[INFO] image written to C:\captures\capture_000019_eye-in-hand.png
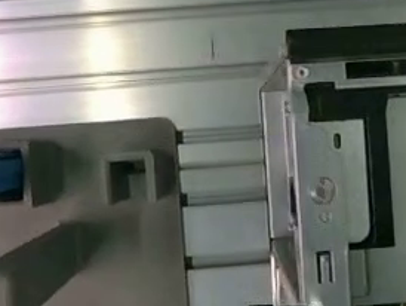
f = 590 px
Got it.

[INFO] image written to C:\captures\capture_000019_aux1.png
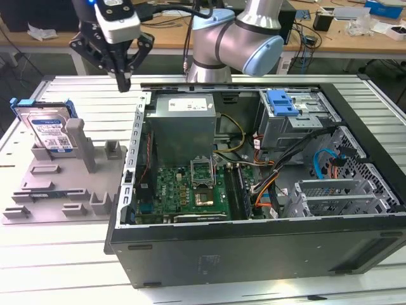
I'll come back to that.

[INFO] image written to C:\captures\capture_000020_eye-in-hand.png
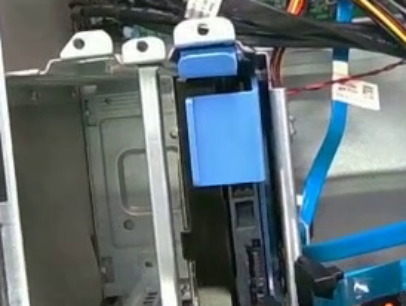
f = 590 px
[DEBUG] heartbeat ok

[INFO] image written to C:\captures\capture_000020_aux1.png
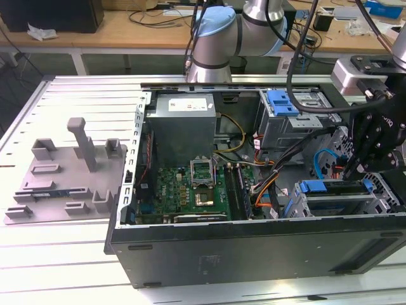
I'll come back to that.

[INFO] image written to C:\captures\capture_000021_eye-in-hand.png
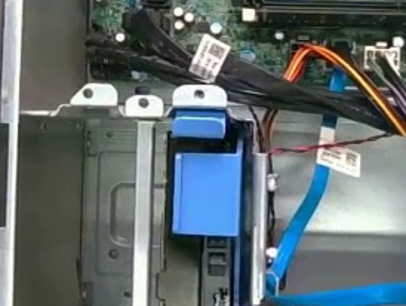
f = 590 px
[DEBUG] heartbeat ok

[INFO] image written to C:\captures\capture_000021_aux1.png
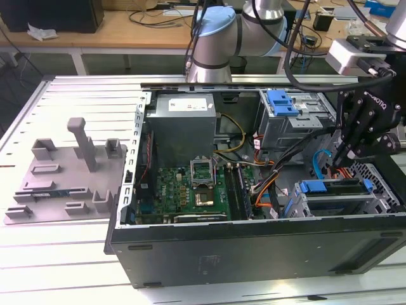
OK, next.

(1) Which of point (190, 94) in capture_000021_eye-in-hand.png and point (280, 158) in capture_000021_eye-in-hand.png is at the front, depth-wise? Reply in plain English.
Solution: Pretty sure it's point (190, 94) in capture_000021_eye-in-hand.png.
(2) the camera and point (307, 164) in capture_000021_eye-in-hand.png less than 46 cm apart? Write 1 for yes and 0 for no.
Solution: 1
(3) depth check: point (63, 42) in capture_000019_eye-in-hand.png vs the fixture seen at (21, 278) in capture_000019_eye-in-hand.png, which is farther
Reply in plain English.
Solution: That's point (63, 42) in capture_000019_eye-in-hand.png.
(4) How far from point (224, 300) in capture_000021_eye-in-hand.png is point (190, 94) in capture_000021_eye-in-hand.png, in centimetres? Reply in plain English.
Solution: Around 6.9 cm, point to point.
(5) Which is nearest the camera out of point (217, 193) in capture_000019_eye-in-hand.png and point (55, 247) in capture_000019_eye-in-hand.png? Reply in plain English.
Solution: Point (55, 247) in capture_000019_eye-in-hand.png is in front.
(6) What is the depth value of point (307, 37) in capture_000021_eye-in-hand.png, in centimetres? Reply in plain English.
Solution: Maybe 30.7 cm.
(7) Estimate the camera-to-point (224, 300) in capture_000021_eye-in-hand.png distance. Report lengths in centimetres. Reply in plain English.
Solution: It's about 19.9 cm away.
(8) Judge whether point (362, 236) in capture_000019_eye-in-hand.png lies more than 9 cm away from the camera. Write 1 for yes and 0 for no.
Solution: 1
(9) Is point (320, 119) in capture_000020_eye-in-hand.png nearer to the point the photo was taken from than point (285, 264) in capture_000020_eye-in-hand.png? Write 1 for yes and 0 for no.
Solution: 0
